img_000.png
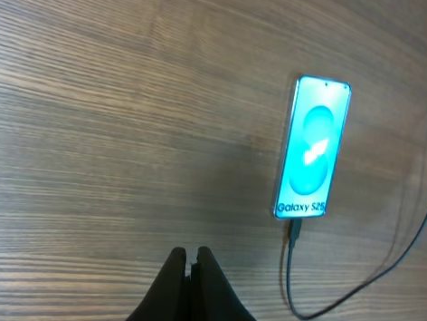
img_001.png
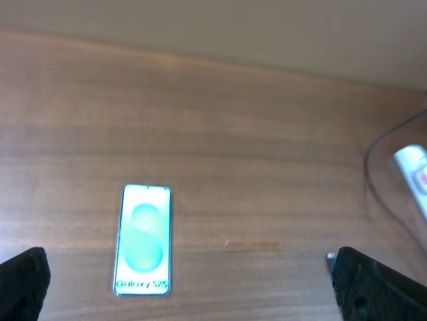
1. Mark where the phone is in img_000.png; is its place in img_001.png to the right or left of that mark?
Left
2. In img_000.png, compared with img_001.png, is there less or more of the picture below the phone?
More
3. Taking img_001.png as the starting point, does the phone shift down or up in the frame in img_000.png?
Up
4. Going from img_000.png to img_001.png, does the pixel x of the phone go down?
Yes
